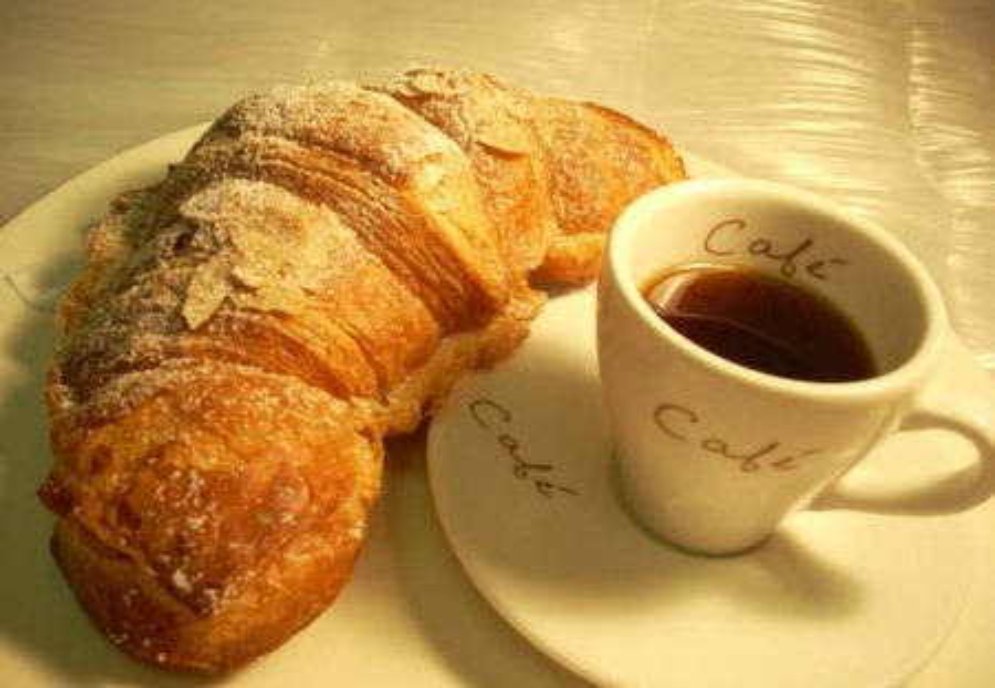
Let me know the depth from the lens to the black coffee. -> 300 mm.
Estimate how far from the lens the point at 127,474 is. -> 266 mm.
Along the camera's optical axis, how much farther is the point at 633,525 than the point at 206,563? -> 43 mm.
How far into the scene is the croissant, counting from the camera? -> 290 mm.
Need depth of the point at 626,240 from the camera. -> 289 mm.
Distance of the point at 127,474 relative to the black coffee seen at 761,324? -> 125 mm.
